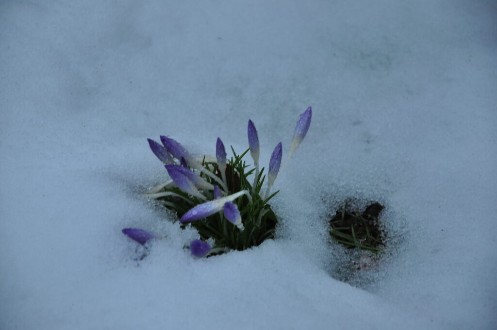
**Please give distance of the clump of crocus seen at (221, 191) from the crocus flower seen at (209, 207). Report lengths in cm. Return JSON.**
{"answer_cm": 3}

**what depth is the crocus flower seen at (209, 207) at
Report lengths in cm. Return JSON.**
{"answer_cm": 51}

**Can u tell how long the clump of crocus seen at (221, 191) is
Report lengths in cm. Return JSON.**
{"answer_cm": 18}

